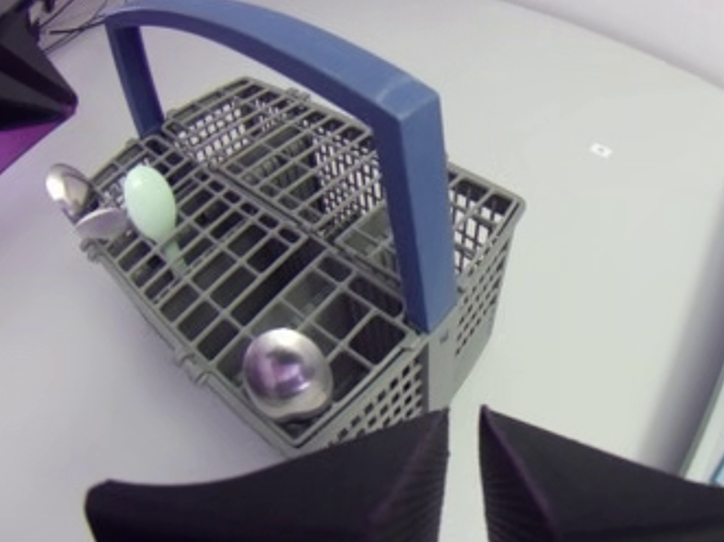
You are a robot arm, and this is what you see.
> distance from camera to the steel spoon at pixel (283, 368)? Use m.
0.150 m.
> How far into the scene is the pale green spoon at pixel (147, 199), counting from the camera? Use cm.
21.8 cm.
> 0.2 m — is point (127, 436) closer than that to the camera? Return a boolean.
False
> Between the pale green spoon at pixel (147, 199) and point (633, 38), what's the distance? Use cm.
63.7 cm.
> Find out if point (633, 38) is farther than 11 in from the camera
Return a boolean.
True
